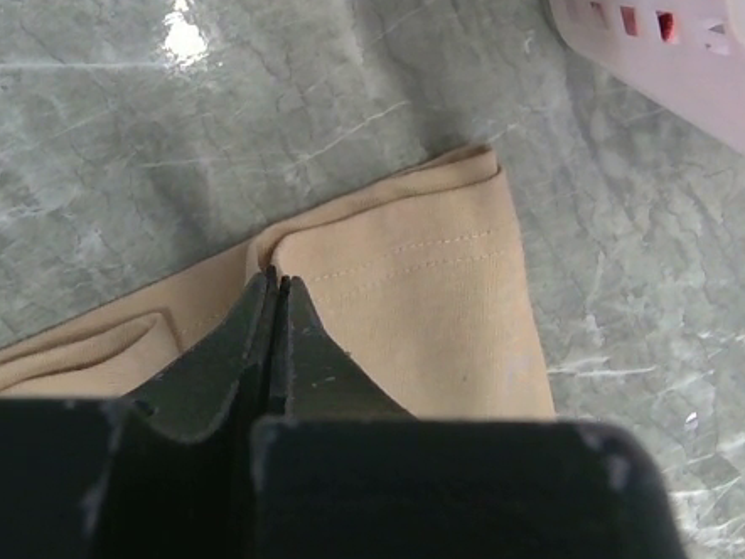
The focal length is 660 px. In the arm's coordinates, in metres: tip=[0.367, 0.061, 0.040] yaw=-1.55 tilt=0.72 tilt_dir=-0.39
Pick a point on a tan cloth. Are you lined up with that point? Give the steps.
Tan cloth: pixel (408, 261)
Spot straight below the gripper: (253, 256)
Gap right in the image ≈ 0.043 m
Gap up in the image ≈ -0.004 m
Image right, in the arm's axes = (cos(yaw), sin(yaw)) = (cos(-1.55), sin(-1.55)) = (0.021, -1.000)
Image up, in the arm's axes = (-sin(yaw), cos(yaw)) = (1.000, 0.021)
Move = gap right × image right + gap up × image up = 0.043 × (0.021, -1.000) + (-0.004) × (1.000, 0.021) = (-0.003, -0.043) m
New position = tip + move = (0.367, 0.061) + (-0.003, -0.043) = (0.364, 0.018) m
Distance to move = √((-0.003)² + (-0.043)²) = 0.043 m
Lined up (within 0.02 m)? 0.043 ≥ 0.02, so no
